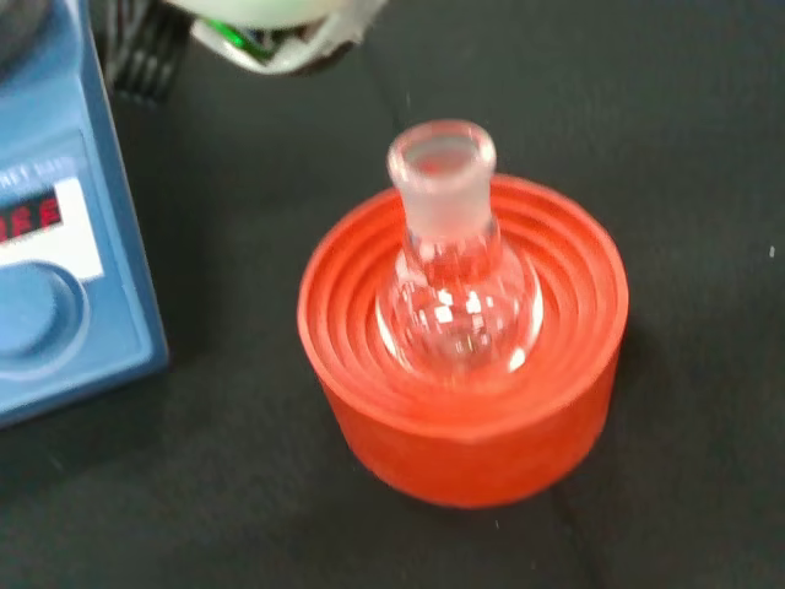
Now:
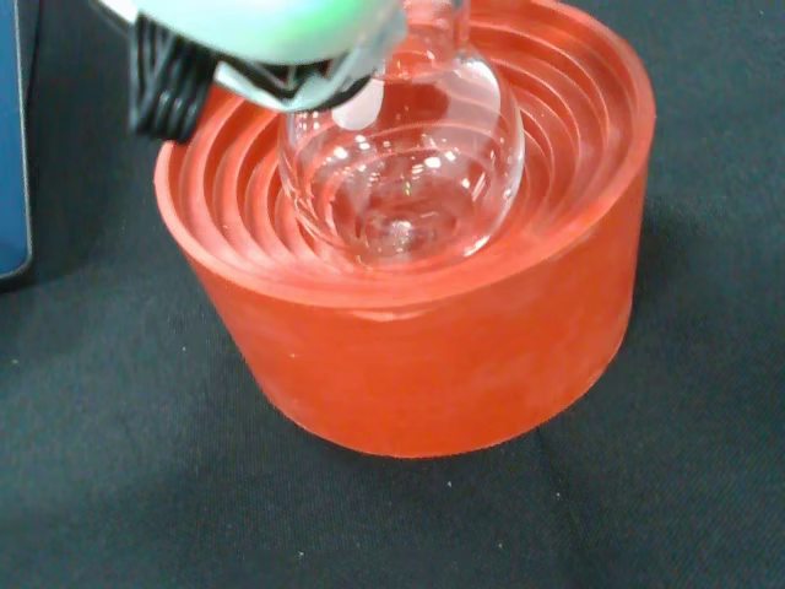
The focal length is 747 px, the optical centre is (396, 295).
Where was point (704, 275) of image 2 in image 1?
[658, 370]
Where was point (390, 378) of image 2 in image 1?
[466, 469]
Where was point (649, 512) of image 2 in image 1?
[626, 542]
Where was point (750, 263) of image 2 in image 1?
[688, 361]
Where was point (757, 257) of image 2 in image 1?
[693, 356]
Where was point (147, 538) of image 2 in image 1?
[296, 567]
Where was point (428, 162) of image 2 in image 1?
[482, 321]
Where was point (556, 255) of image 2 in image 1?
[573, 400]
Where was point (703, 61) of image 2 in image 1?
[655, 189]
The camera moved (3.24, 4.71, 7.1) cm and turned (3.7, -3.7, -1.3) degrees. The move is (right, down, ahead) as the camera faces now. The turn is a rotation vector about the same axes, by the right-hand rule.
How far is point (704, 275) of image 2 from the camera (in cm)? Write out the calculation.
Same point in image 1: (658, 370)
Lens distortion: small
With the camera's turn undone = (658, 370) rotated by (-3.7, 3.7, 1.3) degrees = (714, 428)
Disparity in y = 428 - 275 = 153 px
Pixels from centre = 428 - 295 = 133 px
Depth = (focal length * move down - pixels from centre * move ahead) / disparity = (747 * 4.71 - 133 * 7.1) / 153 = (3518.37 - 944.3) / 153 = 2574.07 / 153 = 16.8 cm
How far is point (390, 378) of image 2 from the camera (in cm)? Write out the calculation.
Same point in image 1: (466, 469)
Lens distortion: small
With the camera's turn undone = (466, 469) rotated by (-3.7, 3.7, 1.3) degrees = (512, 525)
Disparity in y = 525 - 378 = 147 px
Pixels from centre = 525 - 295 = 230 px
Depth = (focal length * move down - pixels from centre * move ahead) / disparity = (747 * 4.71 - 230 * 7.1) / 147 = (3518.37 - 1633) / 147 = 1885.37 / 147 = 12.8 cm
